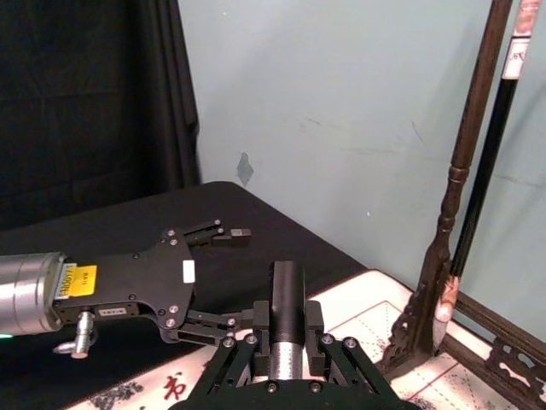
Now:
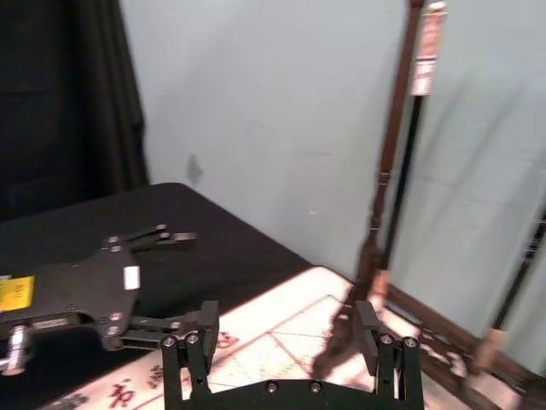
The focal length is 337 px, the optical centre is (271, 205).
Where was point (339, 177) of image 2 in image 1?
[399, 176]
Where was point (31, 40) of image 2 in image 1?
[99, 45]
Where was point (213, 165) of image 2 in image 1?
[264, 164]
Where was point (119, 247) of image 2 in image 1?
[176, 240]
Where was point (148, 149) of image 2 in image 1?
[199, 148]
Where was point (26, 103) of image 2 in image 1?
[92, 104]
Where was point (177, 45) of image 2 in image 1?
[231, 45]
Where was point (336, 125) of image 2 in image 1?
[398, 122]
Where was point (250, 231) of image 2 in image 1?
[301, 232]
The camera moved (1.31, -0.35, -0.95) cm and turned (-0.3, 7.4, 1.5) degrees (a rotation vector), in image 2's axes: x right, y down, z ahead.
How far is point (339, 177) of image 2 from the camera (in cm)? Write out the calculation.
Same point in image 1: (399, 176)
Lens distortion: small
Without the rotation = (399, 176) rotated by (0.3, -7.4, -1.5) degrees = (351, 173)
Disparity in x = 351 - 339 = 12 px
Pixels from centre = 351 - 271 = 80 px
Depth = (focal length * move right - pixels from centre * move ahead) / disparity = (337 * 1.31 - 80 * (-0.95)) / 12 = (441.47 - (-76)) / 12 = 517.47 / 12 = 43.1 cm
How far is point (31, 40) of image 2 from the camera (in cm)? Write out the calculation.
Same point in image 1: (99, 45)
Lens distortion: small
Without the rotation = (99, 45) rotated by (0.3, -7.4, -1.5) degrees = (35, 35)
Disparity in y = 35 - 40 = -5 px, too small to triangulate
Estimated depth ~ 64.4 cm
